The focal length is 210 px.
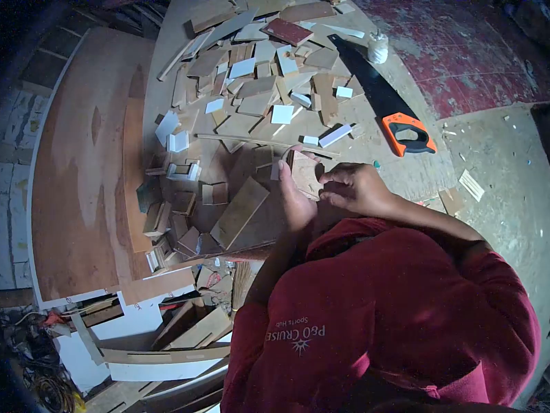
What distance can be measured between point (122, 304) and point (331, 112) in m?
1.447

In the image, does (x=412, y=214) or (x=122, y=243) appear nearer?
(x=412, y=214)

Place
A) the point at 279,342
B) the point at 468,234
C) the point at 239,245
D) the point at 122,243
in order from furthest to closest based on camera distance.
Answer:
the point at 122,243 → the point at 239,245 → the point at 468,234 → the point at 279,342

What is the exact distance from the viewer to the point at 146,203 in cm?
79.7

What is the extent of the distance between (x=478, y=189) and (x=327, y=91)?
48.77 inches

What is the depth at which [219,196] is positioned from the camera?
0.666 meters

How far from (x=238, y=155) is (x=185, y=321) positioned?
1331 millimetres

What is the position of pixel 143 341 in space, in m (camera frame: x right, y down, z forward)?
(-0.889, 0.847, 0.964)

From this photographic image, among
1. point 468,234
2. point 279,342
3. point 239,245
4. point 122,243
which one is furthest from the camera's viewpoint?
point 122,243

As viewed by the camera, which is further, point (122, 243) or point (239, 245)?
point (122, 243)

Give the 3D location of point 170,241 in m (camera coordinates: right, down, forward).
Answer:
(-0.412, 0.132, 0.749)

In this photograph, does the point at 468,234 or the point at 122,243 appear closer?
the point at 468,234

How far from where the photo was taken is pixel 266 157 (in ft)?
2.052

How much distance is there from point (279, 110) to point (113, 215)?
1.161 metres

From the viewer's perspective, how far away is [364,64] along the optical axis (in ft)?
1.745

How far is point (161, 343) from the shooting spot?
102.7 centimetres

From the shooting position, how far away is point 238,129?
0.645 metres

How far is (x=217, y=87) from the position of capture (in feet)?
2.312

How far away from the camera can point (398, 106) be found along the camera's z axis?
0.500 metres

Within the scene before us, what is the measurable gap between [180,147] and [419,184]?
2.682ft

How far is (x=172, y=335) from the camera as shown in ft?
3.738

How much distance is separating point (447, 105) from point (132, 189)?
210.5cm

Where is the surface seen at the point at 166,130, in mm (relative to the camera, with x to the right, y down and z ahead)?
(-456, -312, 756)
